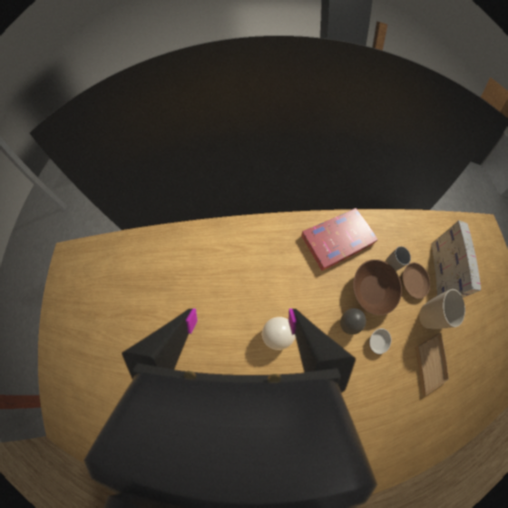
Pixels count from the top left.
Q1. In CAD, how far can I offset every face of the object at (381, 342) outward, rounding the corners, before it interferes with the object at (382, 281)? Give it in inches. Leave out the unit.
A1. 1.3

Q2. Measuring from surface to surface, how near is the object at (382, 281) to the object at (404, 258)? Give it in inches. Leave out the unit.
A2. 0.3

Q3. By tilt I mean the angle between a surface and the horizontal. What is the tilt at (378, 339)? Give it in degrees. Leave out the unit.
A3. 0

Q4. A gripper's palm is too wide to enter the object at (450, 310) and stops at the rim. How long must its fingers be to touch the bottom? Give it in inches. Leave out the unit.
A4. 3.9

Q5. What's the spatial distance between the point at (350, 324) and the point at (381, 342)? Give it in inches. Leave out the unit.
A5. 4.6

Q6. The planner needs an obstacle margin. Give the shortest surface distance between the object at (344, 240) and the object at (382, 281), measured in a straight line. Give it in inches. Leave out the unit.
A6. 1.4

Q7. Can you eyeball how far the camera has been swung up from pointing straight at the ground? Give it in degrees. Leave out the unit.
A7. 24

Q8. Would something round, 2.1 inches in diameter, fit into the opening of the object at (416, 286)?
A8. Yes

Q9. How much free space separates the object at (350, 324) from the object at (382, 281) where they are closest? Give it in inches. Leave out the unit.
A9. 0.3

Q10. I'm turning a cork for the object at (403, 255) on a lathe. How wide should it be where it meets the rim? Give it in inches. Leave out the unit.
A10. 1.8

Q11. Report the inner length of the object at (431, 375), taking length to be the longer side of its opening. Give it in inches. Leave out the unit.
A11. 5.3

